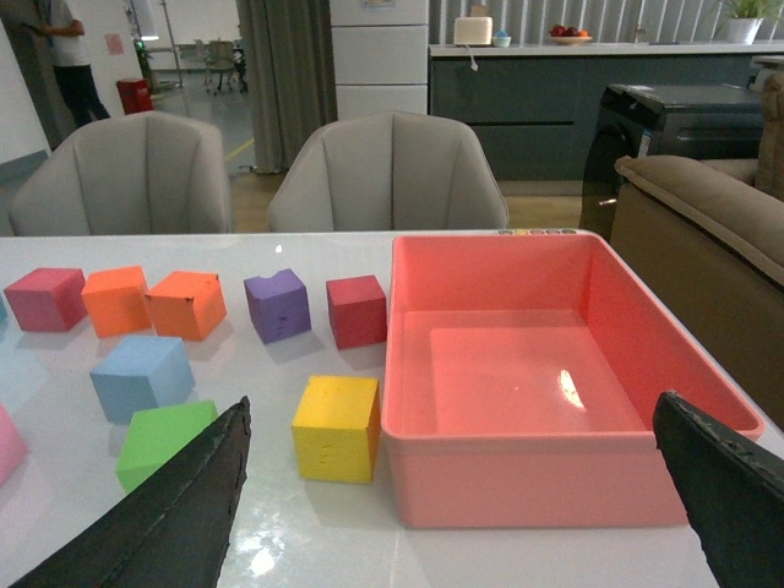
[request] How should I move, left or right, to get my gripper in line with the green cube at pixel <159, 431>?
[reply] left
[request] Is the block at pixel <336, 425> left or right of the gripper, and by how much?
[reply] left 5.2 centimeters
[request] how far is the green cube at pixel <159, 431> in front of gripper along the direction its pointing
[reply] 19.1 centimeters
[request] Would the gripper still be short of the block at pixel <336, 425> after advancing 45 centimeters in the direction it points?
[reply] nope
